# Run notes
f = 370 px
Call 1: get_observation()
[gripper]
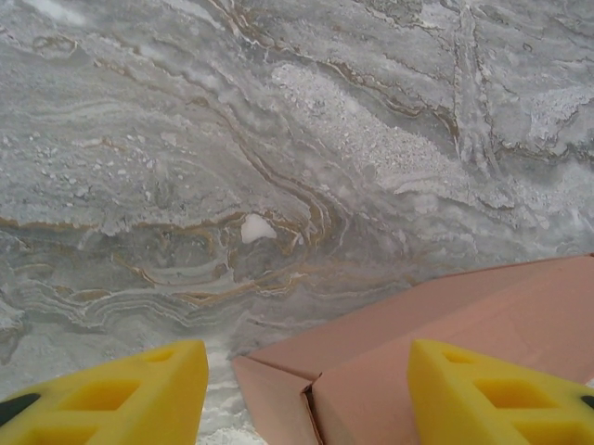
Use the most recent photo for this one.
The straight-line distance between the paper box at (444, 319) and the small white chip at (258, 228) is 12.5 centimeters.
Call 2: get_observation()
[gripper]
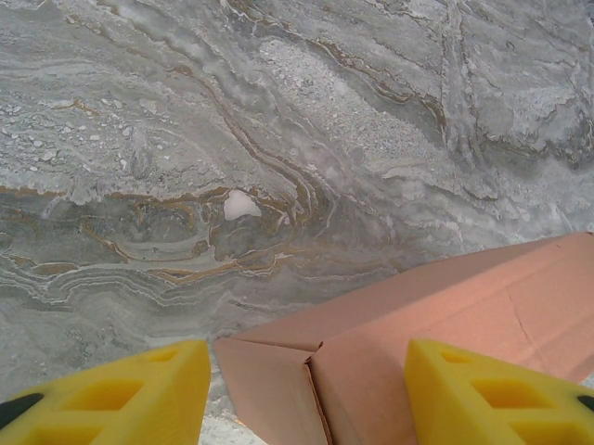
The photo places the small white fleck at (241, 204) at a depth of 21.0 centimeters.
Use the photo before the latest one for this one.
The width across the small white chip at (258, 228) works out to 1.9 centimeters.
